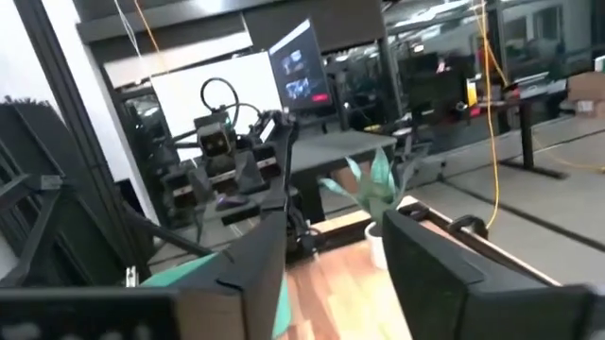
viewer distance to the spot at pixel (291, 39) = 4.0 ft
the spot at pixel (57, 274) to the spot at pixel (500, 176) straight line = 12.9 ft
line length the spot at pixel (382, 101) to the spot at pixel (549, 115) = 8.4 ft
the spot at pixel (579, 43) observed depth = 13.0 ft
